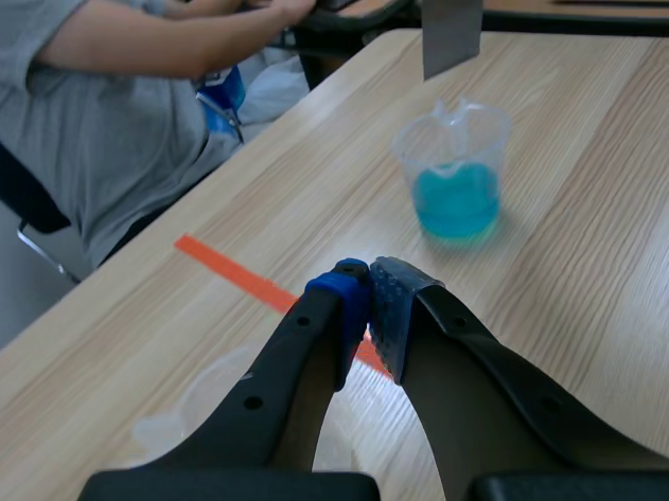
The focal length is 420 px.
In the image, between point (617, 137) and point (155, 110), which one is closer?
point (617, 137)

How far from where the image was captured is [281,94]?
6.743 feet

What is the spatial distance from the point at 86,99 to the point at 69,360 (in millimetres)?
478

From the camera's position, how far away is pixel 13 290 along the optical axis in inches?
31.59

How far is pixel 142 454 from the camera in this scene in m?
0.313

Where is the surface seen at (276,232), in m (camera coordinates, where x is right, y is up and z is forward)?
(-0.062, 0.019, 0.448)

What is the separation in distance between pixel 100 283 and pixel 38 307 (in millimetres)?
523

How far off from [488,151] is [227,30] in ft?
1.874

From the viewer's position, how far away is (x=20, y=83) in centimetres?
60.4

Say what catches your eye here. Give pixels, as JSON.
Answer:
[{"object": "blue beaker", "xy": [454, 172]}]

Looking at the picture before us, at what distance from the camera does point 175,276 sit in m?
0.440

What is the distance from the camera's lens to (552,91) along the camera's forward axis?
49.4 cm

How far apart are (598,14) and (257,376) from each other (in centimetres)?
72.8

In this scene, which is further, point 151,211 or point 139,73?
point 151,211

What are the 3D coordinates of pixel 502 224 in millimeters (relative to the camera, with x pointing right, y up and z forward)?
(152, 24, 378)

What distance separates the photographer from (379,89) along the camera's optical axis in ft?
1.985

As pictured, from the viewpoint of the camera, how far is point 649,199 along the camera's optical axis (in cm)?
35.5

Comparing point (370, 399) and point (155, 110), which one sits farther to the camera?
point (155, 110)
